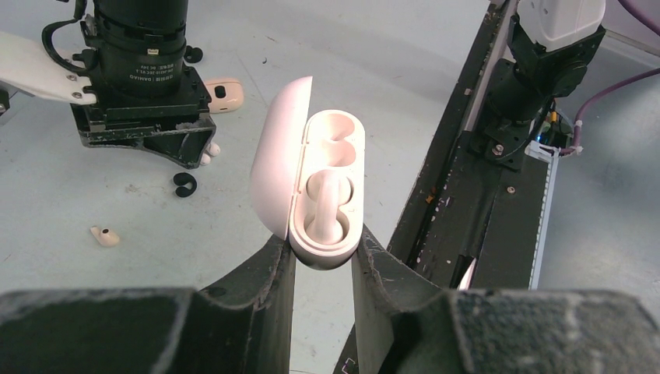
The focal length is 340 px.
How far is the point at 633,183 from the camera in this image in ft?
1.446

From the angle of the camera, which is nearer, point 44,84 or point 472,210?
point 44,84

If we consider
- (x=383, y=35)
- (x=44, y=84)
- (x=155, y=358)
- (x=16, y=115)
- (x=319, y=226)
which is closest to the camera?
(x=155, y=358)

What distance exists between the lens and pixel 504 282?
0.352 m

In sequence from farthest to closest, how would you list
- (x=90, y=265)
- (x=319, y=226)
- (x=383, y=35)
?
(x=383, y=35)
(x=90, y=265)
(x=319, y=226)

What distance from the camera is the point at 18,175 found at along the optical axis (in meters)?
0.340

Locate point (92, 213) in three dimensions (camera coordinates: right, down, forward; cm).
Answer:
(-24.1, 2.6, 33.2)

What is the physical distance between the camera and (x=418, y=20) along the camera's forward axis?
550mm

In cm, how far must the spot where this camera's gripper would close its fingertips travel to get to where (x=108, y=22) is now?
19.9

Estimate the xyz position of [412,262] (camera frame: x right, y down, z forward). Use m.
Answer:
(0.085, 0.080, 0.355)

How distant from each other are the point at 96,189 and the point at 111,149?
0.162ft

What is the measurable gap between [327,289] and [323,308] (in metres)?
0.019

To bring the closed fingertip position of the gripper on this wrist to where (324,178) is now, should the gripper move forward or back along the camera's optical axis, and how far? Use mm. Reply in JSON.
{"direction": "back", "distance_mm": 40}

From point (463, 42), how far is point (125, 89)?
0.498m

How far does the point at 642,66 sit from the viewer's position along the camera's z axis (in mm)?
566

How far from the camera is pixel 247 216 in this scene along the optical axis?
13.87 inches

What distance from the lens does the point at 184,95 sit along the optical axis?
0.902 ft

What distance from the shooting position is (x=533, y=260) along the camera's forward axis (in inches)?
14.50

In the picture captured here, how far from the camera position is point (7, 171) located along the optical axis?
0.340 metres

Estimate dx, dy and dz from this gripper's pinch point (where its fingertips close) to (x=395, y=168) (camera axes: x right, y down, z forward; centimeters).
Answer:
(7.9, -4.1, 25.7)

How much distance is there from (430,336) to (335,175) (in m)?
0.071

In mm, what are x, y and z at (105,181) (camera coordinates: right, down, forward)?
(-239, -6, 349)

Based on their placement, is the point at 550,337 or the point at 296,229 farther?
the point at 296,229

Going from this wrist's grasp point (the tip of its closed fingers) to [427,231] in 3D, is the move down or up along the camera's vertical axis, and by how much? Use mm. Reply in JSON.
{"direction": "down", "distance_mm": 30}

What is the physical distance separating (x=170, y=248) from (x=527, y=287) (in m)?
0.370

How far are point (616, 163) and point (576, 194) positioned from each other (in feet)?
0.315

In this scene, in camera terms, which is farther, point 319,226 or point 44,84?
point 44,84
